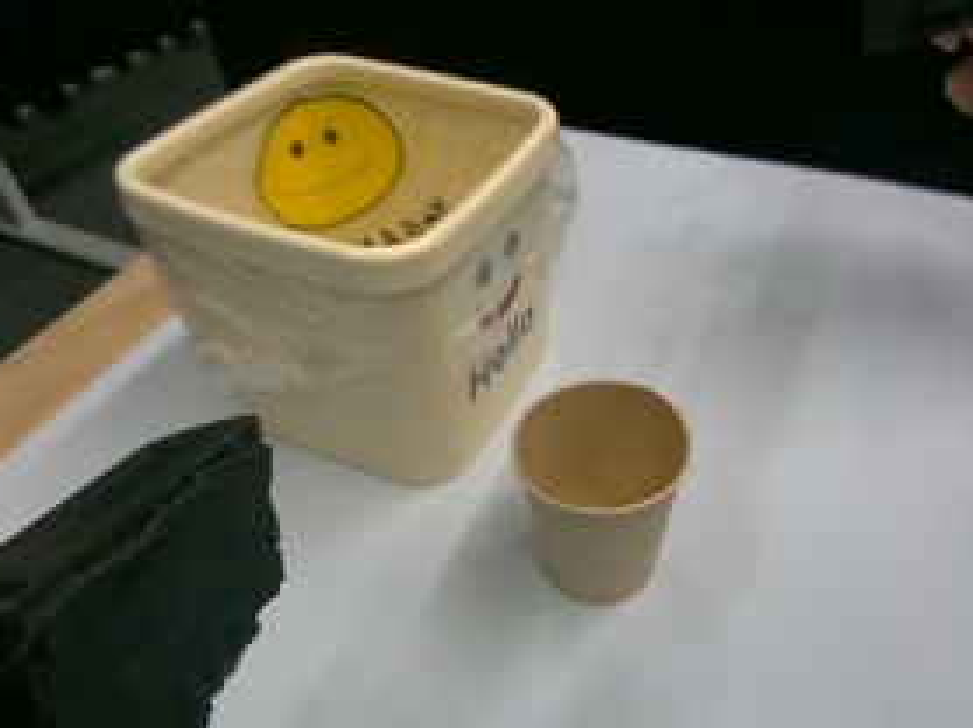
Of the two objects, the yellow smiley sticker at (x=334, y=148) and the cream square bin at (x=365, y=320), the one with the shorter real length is the yellow smiley sticker.
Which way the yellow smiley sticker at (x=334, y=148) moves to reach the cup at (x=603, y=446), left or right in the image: right.
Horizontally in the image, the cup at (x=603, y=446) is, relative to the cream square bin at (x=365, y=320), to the right.
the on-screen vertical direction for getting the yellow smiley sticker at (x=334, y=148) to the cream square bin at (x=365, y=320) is down
